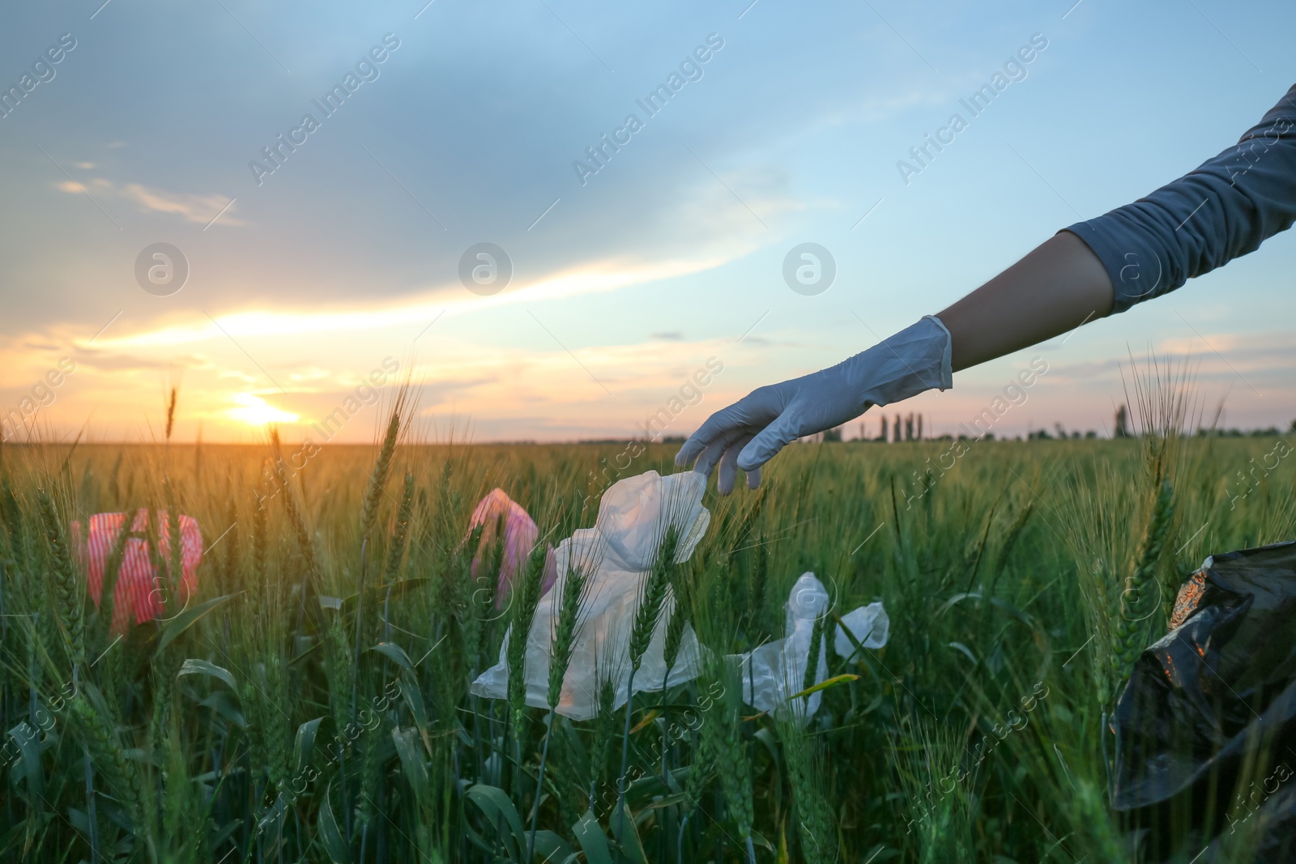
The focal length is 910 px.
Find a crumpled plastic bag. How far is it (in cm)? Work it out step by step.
Pixel: (612, 596)
Edges: (544, 708), (682, 472)
Size in the image = sqrt((682 - 544)^2 + (708 - 472)^2) = 273 px
True size: about 23.5 cm
Distance = focal length * true size / size in the image = 910 * 23.5 / 273 = 78.3 cm
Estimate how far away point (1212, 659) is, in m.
0.534
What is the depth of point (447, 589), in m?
0.714
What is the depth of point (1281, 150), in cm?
68.0
